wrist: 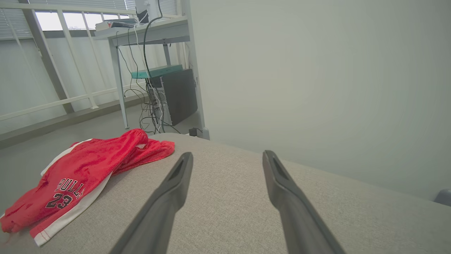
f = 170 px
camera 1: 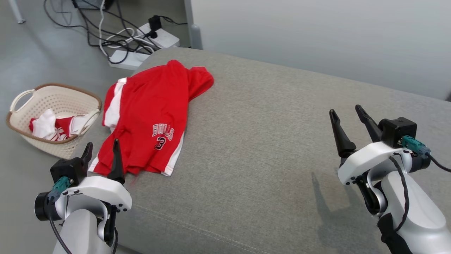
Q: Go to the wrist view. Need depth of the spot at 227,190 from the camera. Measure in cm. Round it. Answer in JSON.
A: {"estimate_cm": 33}
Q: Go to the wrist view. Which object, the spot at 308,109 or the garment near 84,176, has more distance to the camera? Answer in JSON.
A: {"estimate": "spot at 308,109"}
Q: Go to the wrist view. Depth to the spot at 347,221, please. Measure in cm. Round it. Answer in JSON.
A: {"estimate_cm": 26}
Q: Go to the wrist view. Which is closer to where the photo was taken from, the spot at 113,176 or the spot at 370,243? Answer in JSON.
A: {"estimate": "spot at 370,243"}
